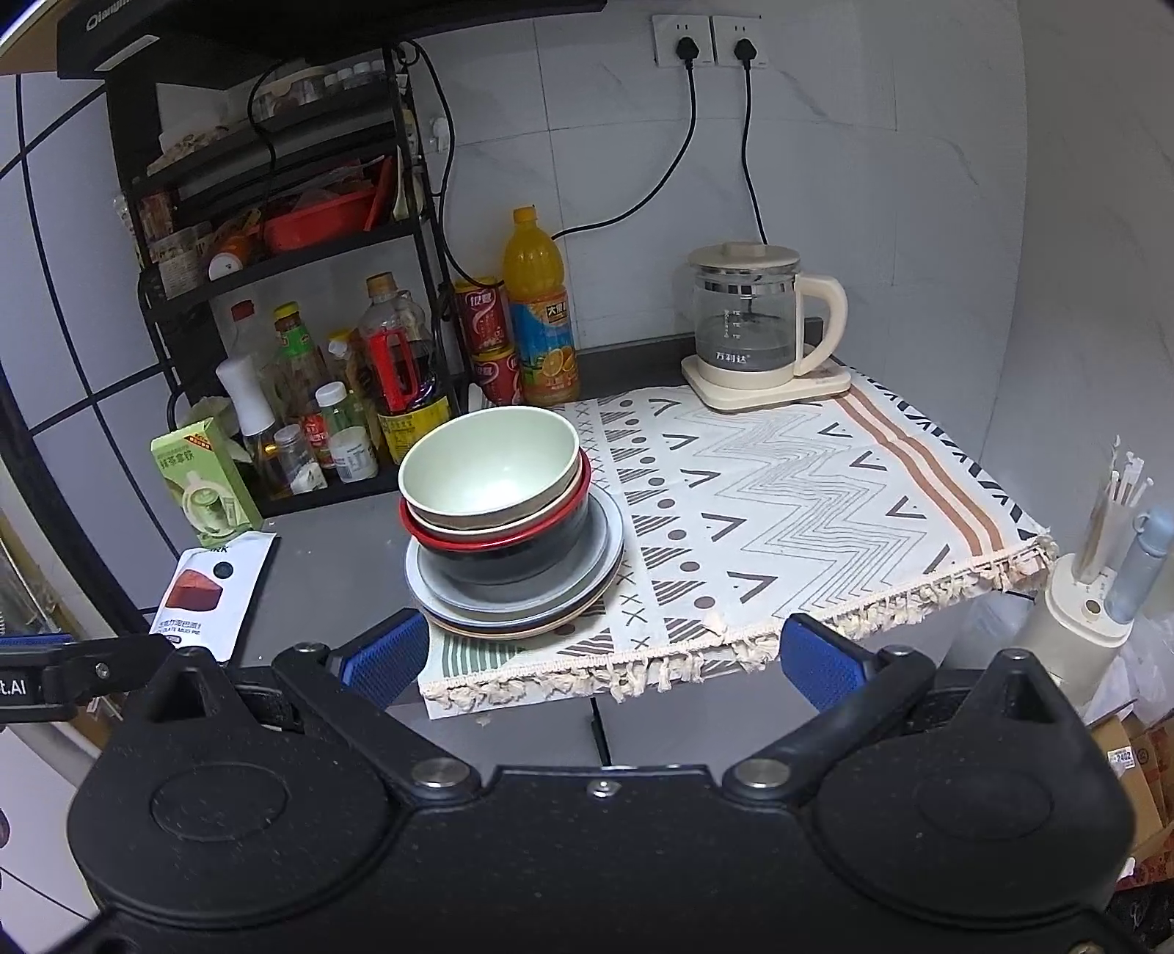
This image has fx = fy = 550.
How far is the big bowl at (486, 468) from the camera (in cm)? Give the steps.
Physical size ≈ 15.6 cm
Edges: (403, 495), (578, 441)
Size in pixels = √((578 - 403)² + (495 - 441)²) = 183 px
Distance from the camera = focal length · physical size / size in pixels = 550 · 15.6 / 183 = 46.9 cm
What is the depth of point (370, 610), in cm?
50.3
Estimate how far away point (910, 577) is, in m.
0.459
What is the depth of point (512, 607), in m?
0.427
